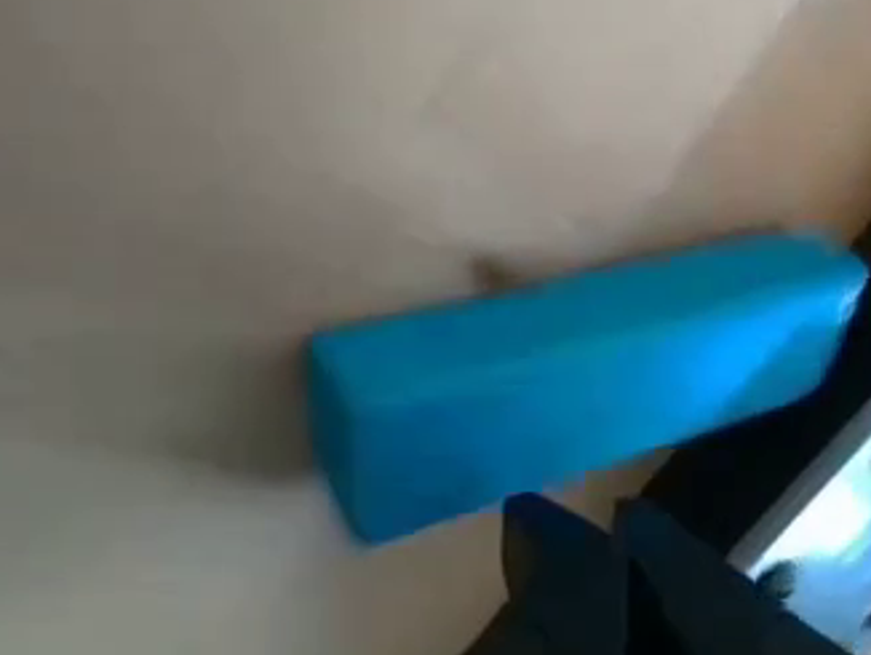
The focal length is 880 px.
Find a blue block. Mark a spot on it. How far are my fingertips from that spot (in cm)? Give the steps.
Where the fingertips would meet: pixel (625, 547), depth: about 10.9 cm
Blue block: pixel (484, 397), depth: about 9.9 cm
Forward = object depth - fingertip depth = 9.9 - 10.9 = -1.0 cm
Right of the fingertips: about -1.7 cm
Down from the fingertips: about -1.9 cm
Straight-line distance = sqrt(forward^2 + right^2 + down^2) = sqrt((-1.0)^2 + (-1.7)^2 + (-1.9)^2) = 2.7 cm
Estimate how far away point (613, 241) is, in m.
0.111
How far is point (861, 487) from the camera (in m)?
0.143
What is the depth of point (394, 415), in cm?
9.4
